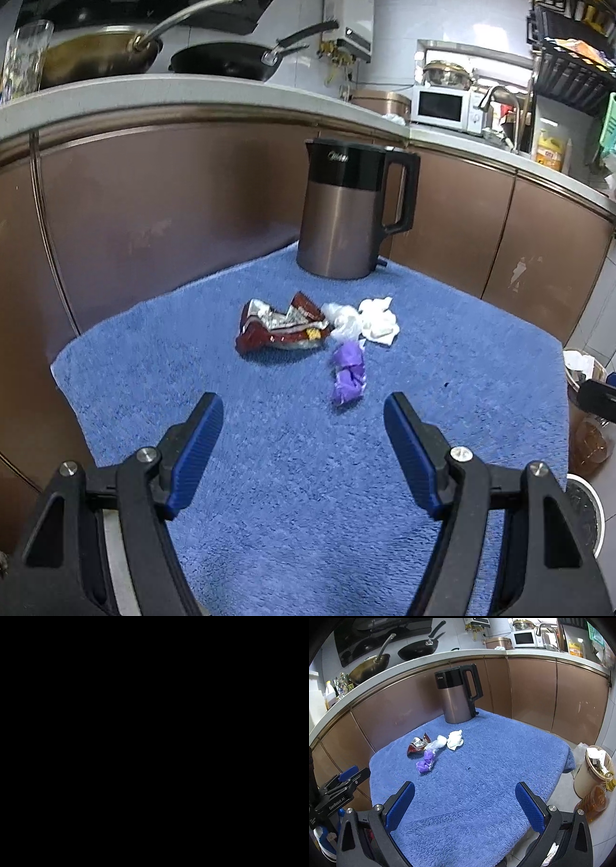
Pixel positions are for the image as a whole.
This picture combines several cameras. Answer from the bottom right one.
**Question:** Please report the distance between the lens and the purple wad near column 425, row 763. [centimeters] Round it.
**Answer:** approx. 32 centimeters

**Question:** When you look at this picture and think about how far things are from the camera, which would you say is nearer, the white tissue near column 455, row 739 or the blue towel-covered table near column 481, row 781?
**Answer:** the blue towel-covered table

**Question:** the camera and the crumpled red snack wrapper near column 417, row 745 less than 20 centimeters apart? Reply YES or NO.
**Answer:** NO

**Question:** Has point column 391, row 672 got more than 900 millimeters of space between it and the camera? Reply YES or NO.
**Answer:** NO

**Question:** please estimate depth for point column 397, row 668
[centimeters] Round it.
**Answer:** approx. 39 centimeters

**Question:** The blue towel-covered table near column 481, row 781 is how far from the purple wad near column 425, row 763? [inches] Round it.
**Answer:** approx. 6 inches

